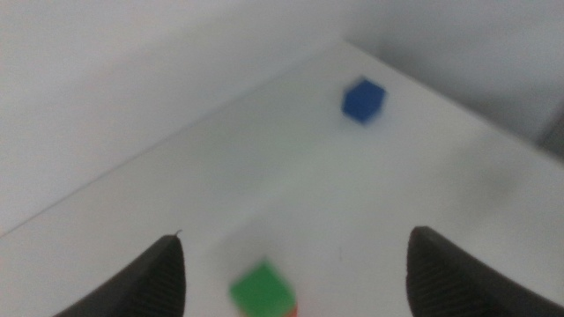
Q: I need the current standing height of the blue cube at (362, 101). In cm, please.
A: 6.1 centimetres
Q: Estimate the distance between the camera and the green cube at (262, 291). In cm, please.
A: 40.4 centimetres
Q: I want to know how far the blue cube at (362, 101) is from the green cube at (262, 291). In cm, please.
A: 36.9 centimetres
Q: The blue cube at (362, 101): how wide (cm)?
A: 6.3 centimetres
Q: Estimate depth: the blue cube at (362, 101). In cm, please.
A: 65.1 centimetres
